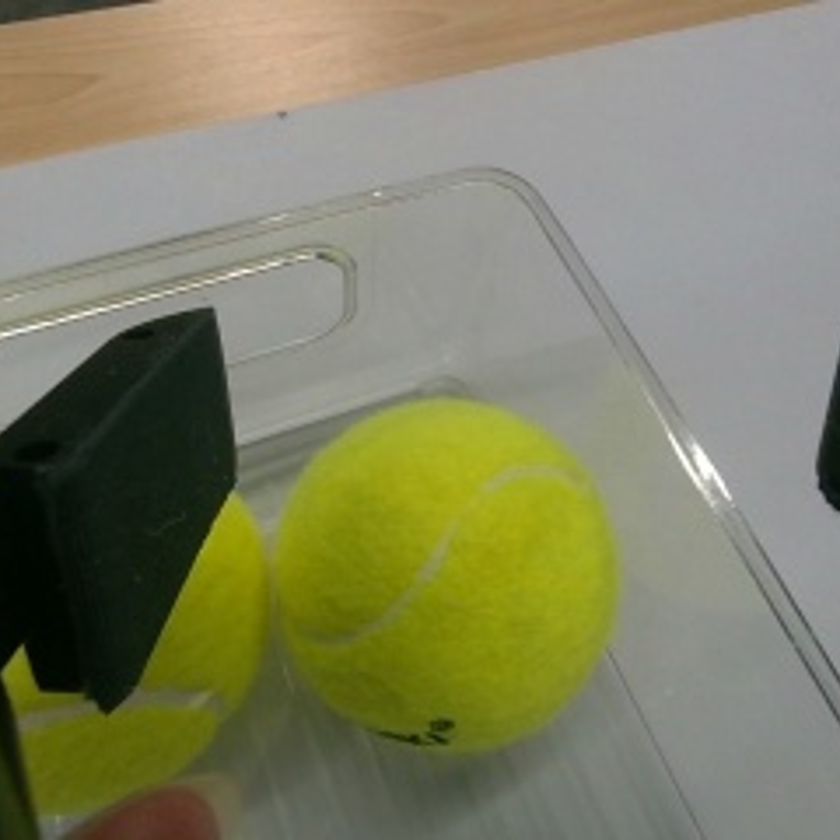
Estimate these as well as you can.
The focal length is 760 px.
Prompt: To get the tray at (400,292) to the tennis ball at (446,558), which way does it have to go in the frame: down or up?
Response: down

Prompt: Is the tennis ball broader than 3 cm? (yes/no)
Response: Yes.

